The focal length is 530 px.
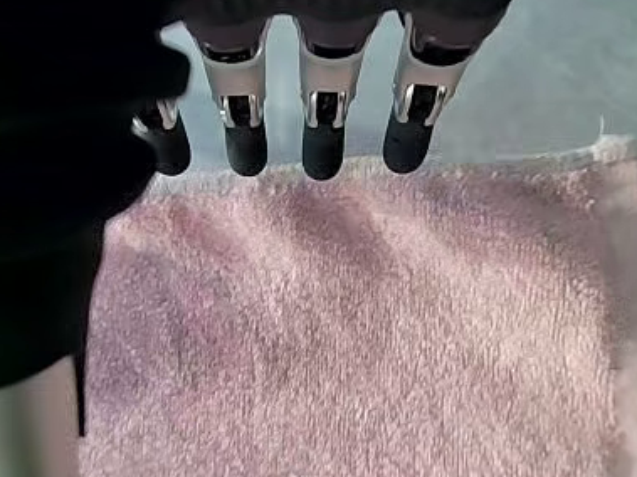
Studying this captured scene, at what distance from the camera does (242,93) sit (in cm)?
15.6

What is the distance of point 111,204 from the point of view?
0.198ft

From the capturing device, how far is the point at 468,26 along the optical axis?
103 mm

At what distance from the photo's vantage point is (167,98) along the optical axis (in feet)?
0.228

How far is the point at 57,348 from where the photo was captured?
0.060 meters

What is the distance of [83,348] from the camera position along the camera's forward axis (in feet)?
0.219

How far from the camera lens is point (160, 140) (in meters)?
0.163

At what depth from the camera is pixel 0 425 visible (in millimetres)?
56

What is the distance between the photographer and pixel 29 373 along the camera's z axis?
0.186 feet
